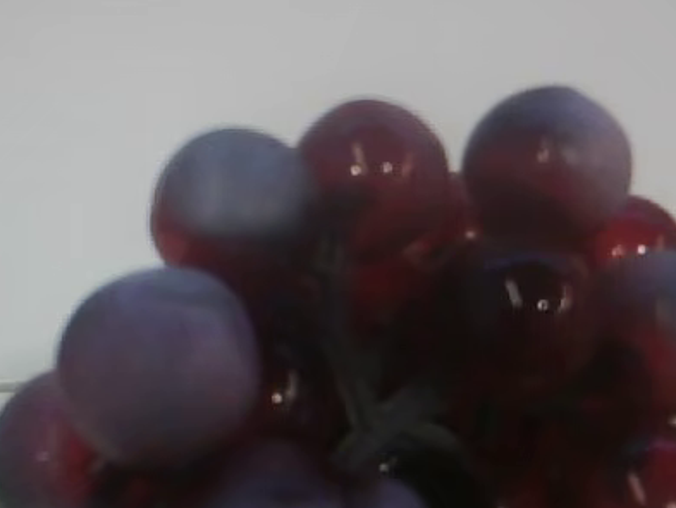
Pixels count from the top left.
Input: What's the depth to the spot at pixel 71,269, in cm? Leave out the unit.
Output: 36
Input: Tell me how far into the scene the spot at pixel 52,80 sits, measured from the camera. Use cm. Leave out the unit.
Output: 45
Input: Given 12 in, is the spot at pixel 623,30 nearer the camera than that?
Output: No
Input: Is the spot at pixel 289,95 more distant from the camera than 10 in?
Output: Yes
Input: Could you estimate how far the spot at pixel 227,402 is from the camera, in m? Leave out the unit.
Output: 0.07
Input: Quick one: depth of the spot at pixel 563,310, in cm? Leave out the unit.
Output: 9
